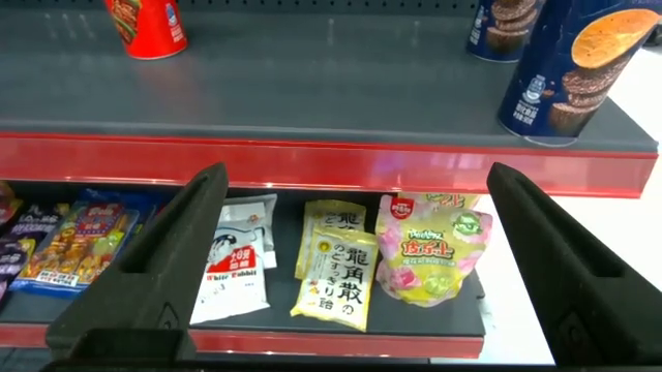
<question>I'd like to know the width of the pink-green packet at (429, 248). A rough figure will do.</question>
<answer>~16 centimetres</answer>
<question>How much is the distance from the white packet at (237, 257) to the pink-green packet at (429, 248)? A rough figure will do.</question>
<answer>~34 centimetres</answer>
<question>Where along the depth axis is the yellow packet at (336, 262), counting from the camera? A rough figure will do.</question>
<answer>~64 centimetres</answer>
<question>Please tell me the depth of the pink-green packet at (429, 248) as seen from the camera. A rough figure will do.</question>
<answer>~54 centimetres</answer>
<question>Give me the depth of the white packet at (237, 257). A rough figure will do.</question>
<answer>~63 centimetres</answer>
